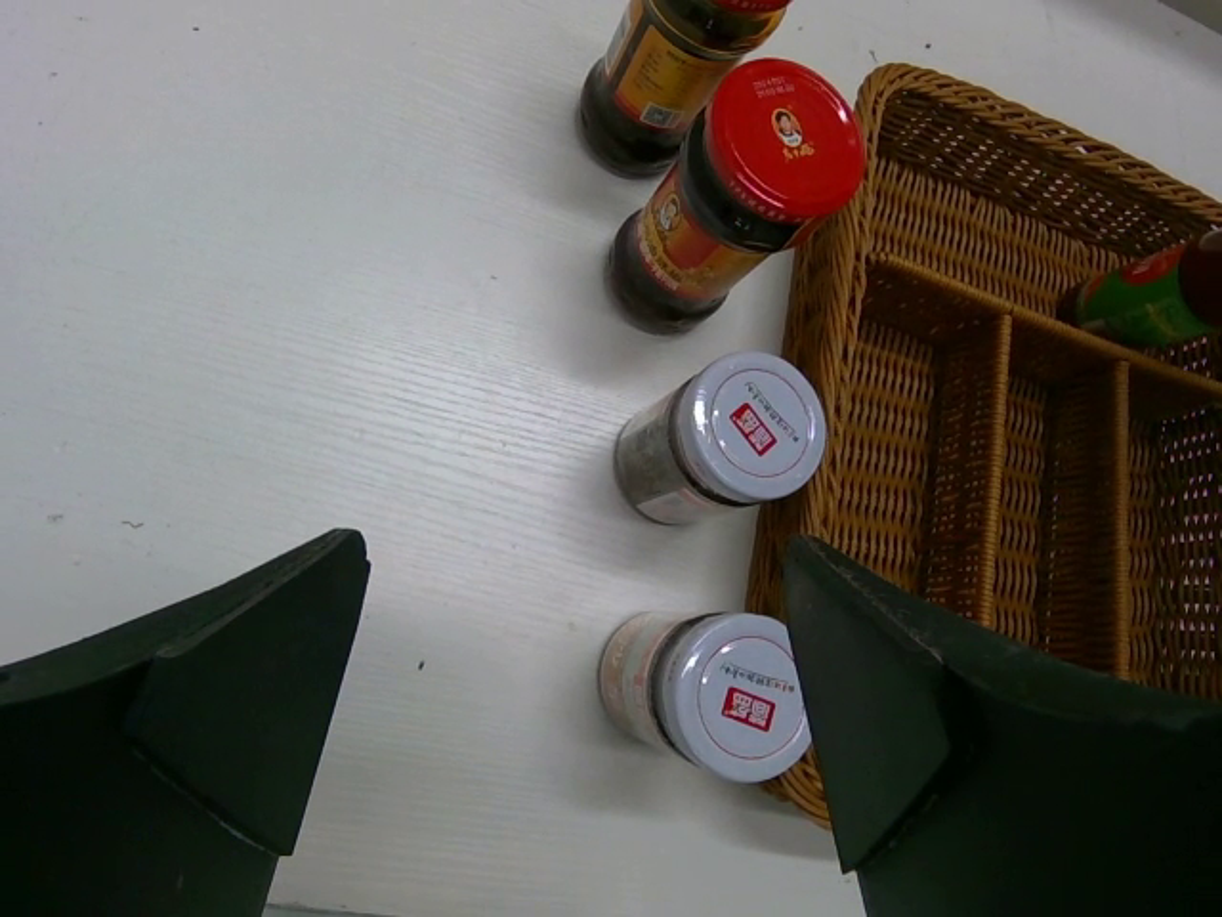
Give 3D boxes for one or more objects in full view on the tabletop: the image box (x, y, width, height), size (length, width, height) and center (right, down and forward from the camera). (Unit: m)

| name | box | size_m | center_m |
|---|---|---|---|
| jar with red lid | [607, 59, 258, 275] | [0.062, 0.061, 0.135] | [0.045, -0.106, 0.342] |
| jar with white lid | [615, 352, 212, 173] | [0.062, 0.057, 0.095] | [0.041, -0.004, 0.342] |

